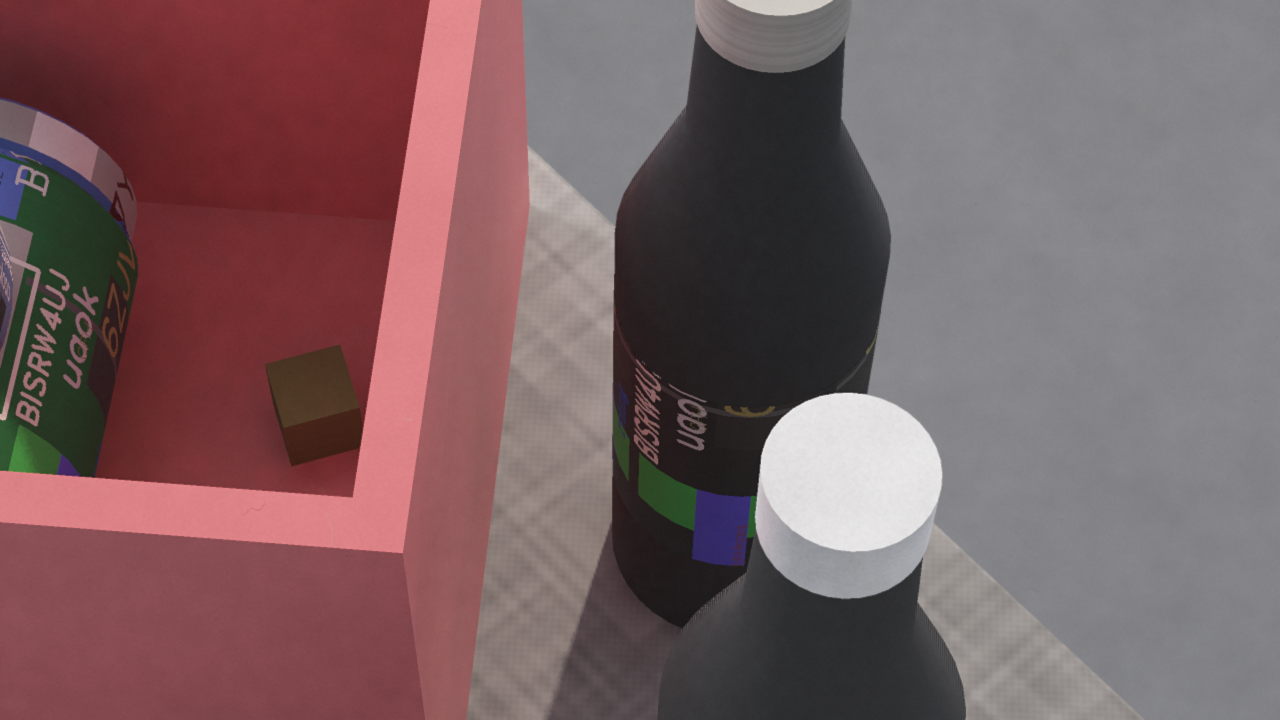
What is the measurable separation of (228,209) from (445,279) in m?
0.22

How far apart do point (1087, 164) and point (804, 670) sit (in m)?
1.38

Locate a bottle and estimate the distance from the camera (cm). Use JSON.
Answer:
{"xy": [736, 290], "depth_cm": 54.9}

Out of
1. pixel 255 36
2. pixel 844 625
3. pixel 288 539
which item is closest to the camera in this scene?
pixel 844 625

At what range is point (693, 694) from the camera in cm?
50.0

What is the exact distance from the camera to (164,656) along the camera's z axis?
0.55 metres

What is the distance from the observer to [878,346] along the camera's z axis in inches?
67.86

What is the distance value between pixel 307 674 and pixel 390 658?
21 mm

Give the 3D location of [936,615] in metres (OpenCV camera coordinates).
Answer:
(0.076, 0.066, 0.680)

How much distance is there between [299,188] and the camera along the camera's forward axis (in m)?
0.73

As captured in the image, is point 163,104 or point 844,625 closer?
point 844,625

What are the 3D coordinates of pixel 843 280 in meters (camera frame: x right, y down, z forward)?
(0.043, -0.017, 0.556)

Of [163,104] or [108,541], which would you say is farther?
[163,104]

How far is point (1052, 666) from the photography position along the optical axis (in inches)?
26.51

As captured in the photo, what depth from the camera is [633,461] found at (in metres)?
0.63

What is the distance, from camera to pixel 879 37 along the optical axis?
1.86m

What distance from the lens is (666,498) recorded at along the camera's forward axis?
2.050 feet

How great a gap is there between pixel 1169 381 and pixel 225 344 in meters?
1.09
